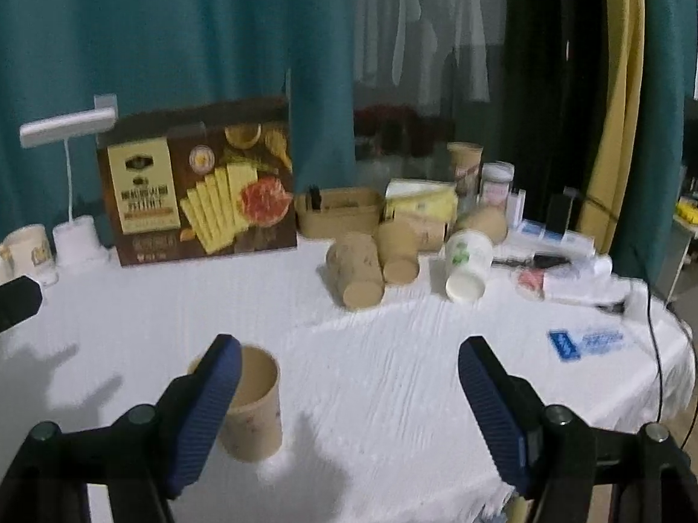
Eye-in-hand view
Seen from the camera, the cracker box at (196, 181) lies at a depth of 56.3 cm.
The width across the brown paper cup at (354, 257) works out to 6.7 cm.
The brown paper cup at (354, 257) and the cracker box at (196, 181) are 29.2 cm apart.
